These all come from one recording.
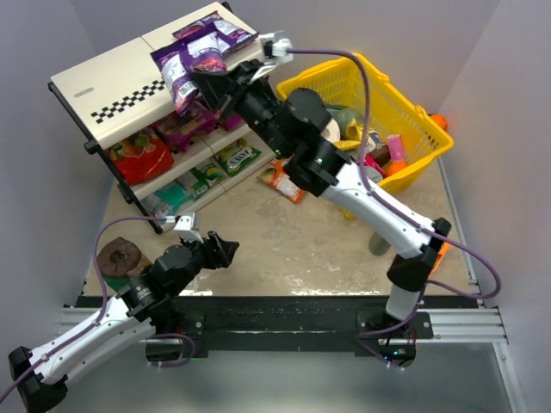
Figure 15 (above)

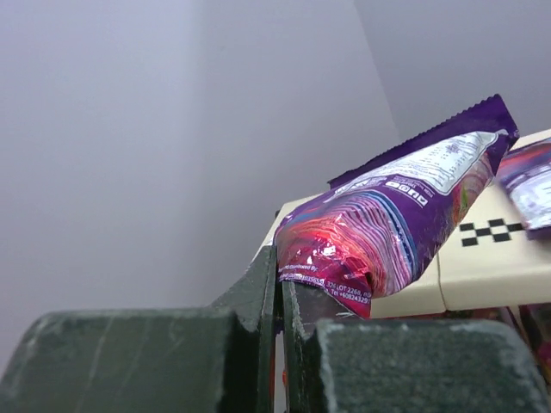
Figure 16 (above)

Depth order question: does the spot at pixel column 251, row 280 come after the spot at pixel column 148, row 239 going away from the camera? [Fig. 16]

No

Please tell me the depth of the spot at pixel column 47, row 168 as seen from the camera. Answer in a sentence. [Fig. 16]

The camera is 49.8 cm from the spot at pixel column 47, row 168.

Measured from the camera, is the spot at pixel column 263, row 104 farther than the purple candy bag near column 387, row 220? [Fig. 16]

Yes

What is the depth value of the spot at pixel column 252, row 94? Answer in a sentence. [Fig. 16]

I'd say 59.9 cm.

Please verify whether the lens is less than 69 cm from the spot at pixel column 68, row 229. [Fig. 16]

Yes

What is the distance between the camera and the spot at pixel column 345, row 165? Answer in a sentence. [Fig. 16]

The camera is 69.3 cm from the spot at pixel column 345, row 165.

